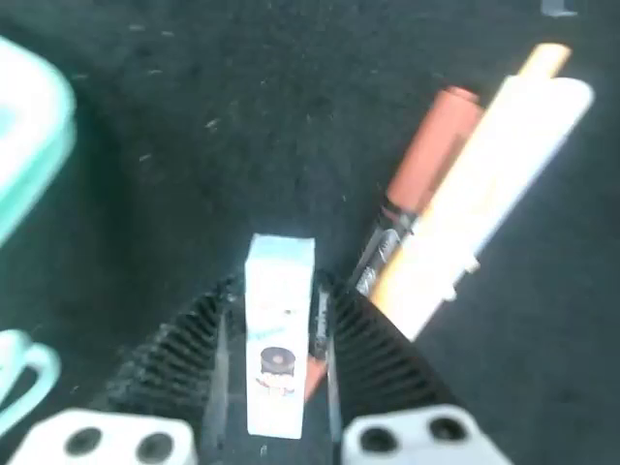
Q1. is the spot at pixel [615, 180] nearer to camera compared to the spot at pixel [48, 355]
A1. yes

Q2. Which of the spot at pixel [480, 339] and the matte orange marker at [425, 165] is the camera farther from?
A2. the spot at pixel [480, 339]

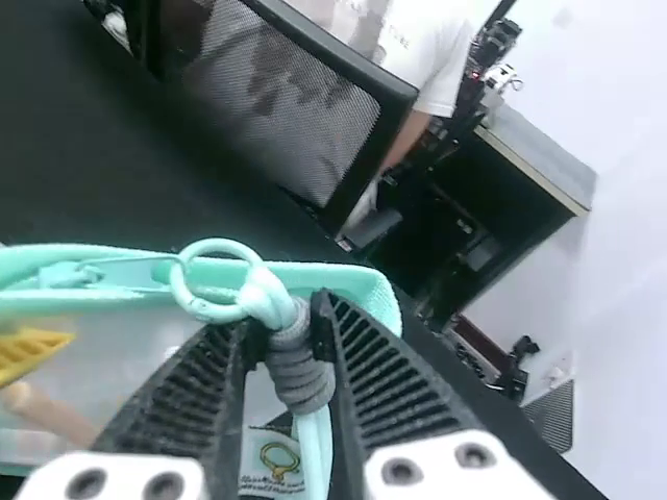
Q3. is the spot at pixel [202, 344] nearer to camera compared to the spot at pixel [16, 81]
A3. yes

Q4. Which of the spot at pixel [319, 177] and the spot at pixel [618, 477] is the camera farther from?
A4. the spot at pixel [618, 477]

